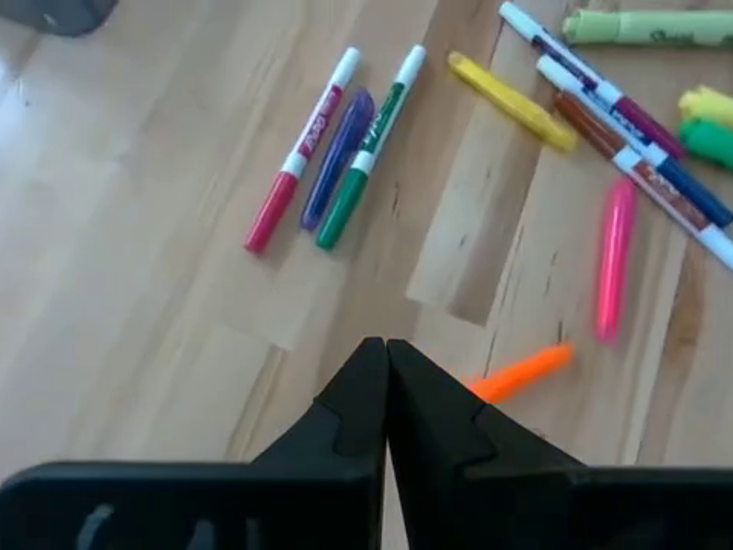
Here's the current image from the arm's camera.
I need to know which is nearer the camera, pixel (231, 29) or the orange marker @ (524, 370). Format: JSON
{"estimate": "orange marker @ (524, 370)"}
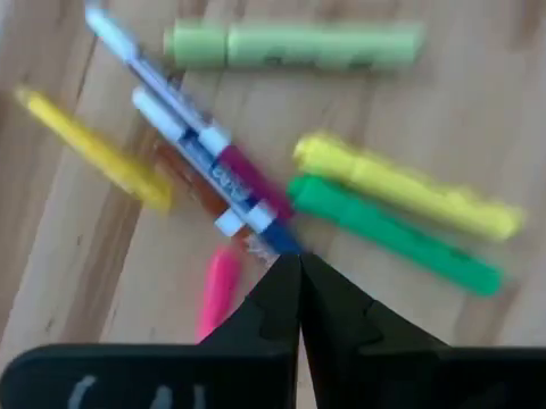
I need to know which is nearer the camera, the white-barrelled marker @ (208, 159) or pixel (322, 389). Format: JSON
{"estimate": "pixel (322, 389)"}
